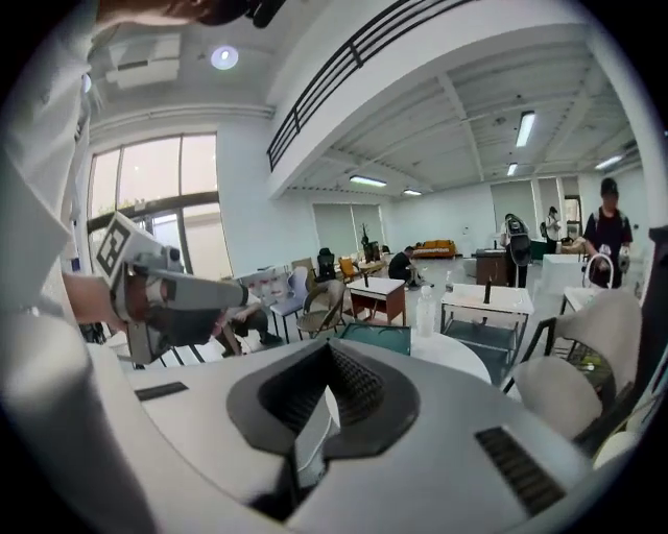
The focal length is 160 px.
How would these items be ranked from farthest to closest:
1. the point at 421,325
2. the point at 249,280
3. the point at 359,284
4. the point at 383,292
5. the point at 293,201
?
the point at 293,201, the point at 249,280, the point at 359,284, the point at 383,292, the point at 421,325

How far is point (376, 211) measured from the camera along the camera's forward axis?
600.0 cm

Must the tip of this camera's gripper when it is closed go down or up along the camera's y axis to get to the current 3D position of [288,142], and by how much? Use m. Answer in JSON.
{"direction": "up", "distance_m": 2.437}

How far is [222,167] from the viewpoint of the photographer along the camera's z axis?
2934mm

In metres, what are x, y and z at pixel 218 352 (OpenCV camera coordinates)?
(-1.525, 1.204, 1.707)

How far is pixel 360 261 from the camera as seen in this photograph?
556.8 cm

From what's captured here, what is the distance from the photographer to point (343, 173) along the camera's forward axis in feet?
11.136

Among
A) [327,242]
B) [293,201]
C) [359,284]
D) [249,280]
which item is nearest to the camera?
[359,284]

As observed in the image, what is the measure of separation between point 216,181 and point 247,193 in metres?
0.845

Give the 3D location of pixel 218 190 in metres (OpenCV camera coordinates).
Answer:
(-2.568, -1.672, 2.970)

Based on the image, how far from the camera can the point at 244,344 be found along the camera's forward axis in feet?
6.127

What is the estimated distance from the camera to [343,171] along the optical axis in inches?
130.16

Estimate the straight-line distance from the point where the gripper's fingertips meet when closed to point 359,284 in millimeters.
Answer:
1988

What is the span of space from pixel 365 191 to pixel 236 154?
4062 millimetres

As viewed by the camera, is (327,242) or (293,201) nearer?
(293,201)

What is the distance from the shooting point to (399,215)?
5830 mm

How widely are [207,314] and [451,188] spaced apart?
21.246ft

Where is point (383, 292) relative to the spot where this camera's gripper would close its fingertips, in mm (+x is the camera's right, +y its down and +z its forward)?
(569, 260, 1525)

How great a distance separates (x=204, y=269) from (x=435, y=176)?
672.3 cm

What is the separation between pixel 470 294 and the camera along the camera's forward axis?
104.7 centimetres

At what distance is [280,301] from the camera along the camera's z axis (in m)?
3.426

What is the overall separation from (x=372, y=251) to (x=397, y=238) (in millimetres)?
1617

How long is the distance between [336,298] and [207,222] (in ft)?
11.957

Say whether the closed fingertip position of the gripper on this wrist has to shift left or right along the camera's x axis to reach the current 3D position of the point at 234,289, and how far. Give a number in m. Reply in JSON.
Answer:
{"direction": "left", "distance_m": 0.092}

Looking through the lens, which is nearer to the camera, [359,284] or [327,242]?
[359,284]

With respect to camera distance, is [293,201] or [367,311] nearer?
[367,311]

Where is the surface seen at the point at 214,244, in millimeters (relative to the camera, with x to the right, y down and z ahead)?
(-2770, -448, 3243)
